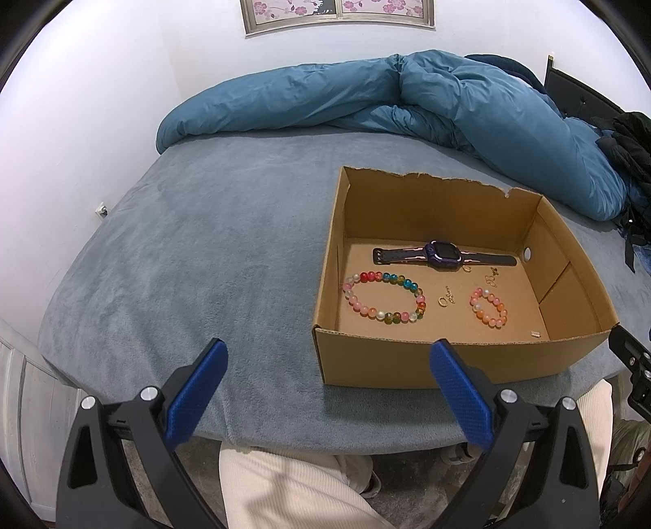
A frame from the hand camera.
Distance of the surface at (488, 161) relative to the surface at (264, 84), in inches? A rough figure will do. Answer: 26 in
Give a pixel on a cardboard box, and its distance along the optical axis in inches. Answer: (366, 358), 7 in
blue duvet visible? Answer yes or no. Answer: Yes
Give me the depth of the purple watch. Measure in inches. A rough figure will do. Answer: 12 in
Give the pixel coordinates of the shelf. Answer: Not in this picture
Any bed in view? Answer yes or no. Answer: Yes
